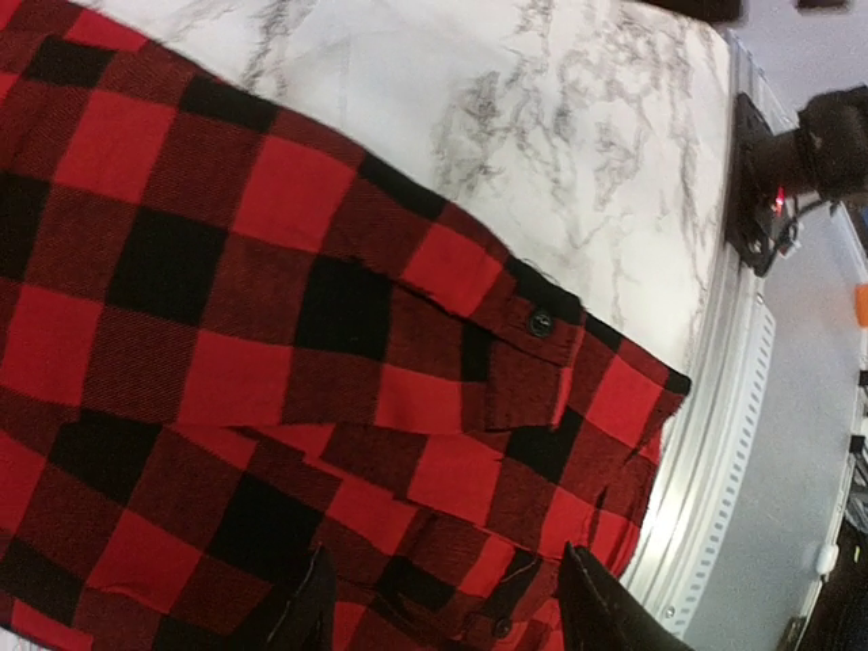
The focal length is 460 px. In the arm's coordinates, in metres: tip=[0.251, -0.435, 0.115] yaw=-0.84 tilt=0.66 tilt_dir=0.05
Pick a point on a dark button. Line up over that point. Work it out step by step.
Dark button: at (540, 324)
Going straight down, the gripper lands at: (348, 483)
Gap right in the image: about 0.084 m
Gap up in the image: about 0.063 m
Image right, in the arm's axes = (cos(yaw), sin(yaw)) = (cos(-0.84), sin(-0.84)) = (0.667, -0.745)
Image up, in the arm's axes = (-sin(yaw), cos(yaw)) = (0.745, 0.667)
Move = gap right * image right + gap up * image up = 0.084 * (0.667, -0.745) + 0.063 * (0.745, 0.667) = (0.103, -0.021) m
Target = tip + move = (0.251, -0.435) + (0.103, -0.021) = (0.354, -0.456) m
Distance to move = sqrt(0.103^2 + (-0.021)^2) = 0.105 m
Lined up before the move (within 0.02 m)? 0.105 >= 0.02, so no
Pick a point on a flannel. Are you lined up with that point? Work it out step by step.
Flannel: at (273, 356)
Going straight down, the gripper lands at: (348, 483)
Gap right in the image: about -0.028 m
Gap up in the image: about 0.051 m
Image right, in the arm's axes = (cos(yaw), sin(yaw)) = (cos(-0.84), sin(-0.84)) = (0.667, -0.745)
Image up, in the arm's axes = (-sin(yaw), cos(yaw)) = (0.745, 0.667)
Move = gap right * image right + gap up * image up = -0.028 * (0.667, -0.745) + 0.051 * (0.745, 0.667) = (0.019, 0.055) m
Target = tip + move = (0.251, -0.435) + (0.019, 0.055) = (0.270, -0.380) m
Distance to move = sqrt(0.019^2 + 0.055^2) = 0.058 m
Lined up (within 0.02 m)? 0.058 >= 0.02, so no
